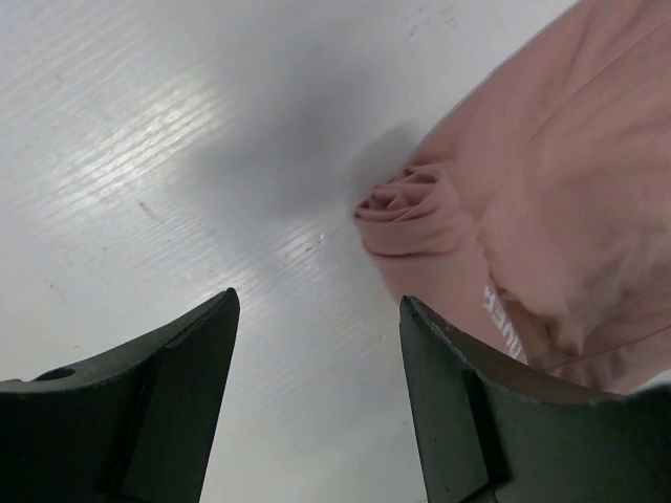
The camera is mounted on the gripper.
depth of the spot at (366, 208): 21.9 centimetres
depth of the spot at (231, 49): 19.3 centimetres
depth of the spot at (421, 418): 11.4 centimetres
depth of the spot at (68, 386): 6.3 centimetres
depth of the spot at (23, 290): 21.0 centimetres
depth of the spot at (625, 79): 23.6 centimetres
